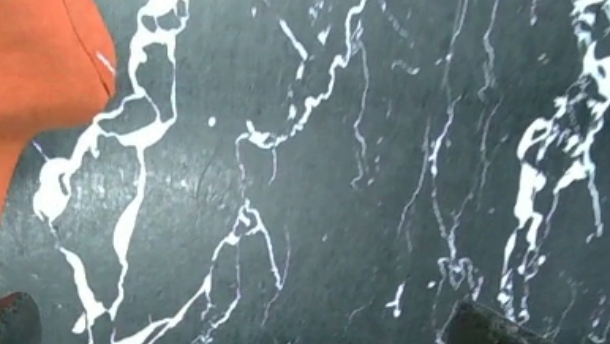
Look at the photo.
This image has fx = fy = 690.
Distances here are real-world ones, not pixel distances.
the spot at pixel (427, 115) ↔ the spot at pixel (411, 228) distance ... 0.048m.
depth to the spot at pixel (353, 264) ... 0.286m.
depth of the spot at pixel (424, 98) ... 0.283m.
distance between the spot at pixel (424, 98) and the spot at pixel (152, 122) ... 0.115m.
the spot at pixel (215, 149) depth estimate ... 0.239m.
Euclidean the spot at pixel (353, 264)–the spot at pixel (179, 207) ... 0.084m.
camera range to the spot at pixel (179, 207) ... 0.237m.
